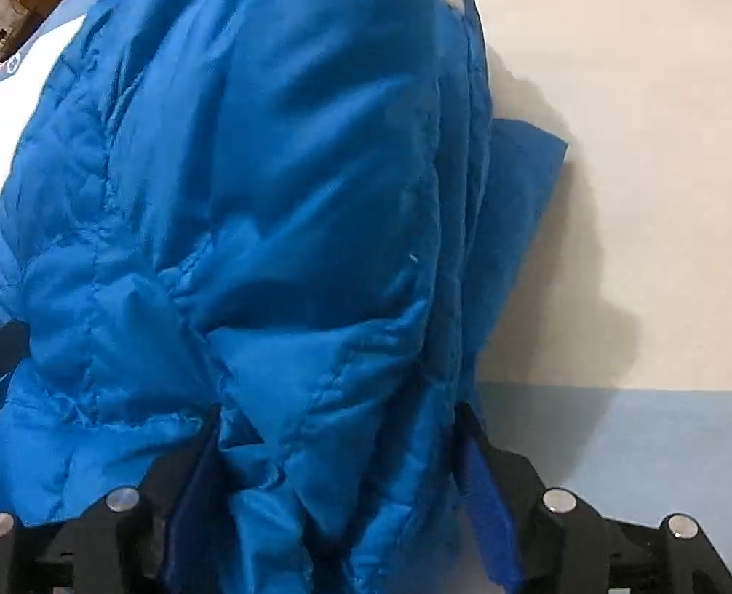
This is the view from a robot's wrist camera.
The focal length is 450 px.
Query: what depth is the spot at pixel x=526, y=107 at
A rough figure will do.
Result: Estimated at 7in.
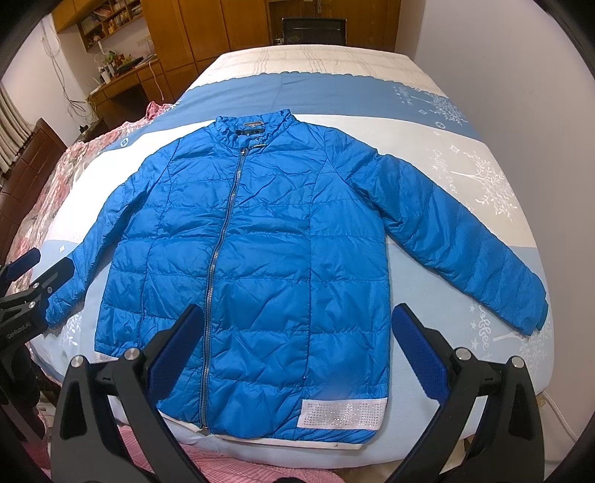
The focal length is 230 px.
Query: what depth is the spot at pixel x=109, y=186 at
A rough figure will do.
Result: Estimated at 17in.
